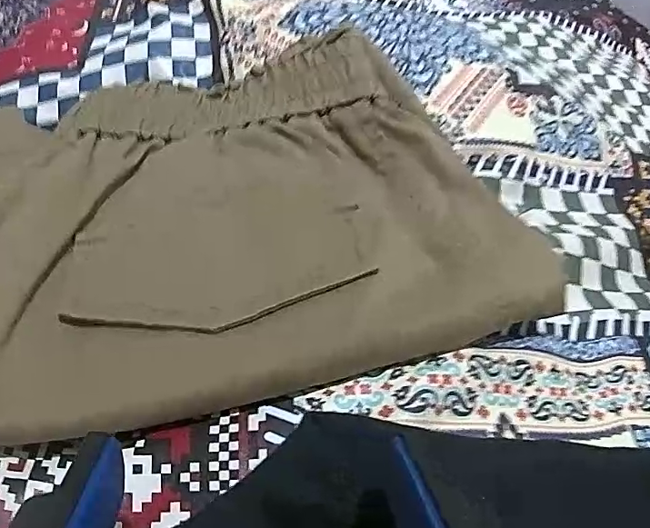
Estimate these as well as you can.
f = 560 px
Question: Find the depth of the spot at pixel (189, 268).
Answer: Measured from the camera, the spot at pixel (189, 268) is 20 cm away.

Question: Which of these is closer to the viewer: the spot at pixel (627, 162) or the spot at pixel (366, 321)?
Answer: When the spot at pixel (627, 162) and the spot at pixel (366, 321) are compared by distance to the camera, the closer is the spot at pixel (366, 321).

Question: camera to the spot at pixel (47, 14) distance pls
Answer: Measured from the camera, the spot at pixel (47, 14) is 35 cm away.

Question: Less than 8.4 cm between the lens and the spot at pixel (168, 298)? (Y/N)
Answer: N

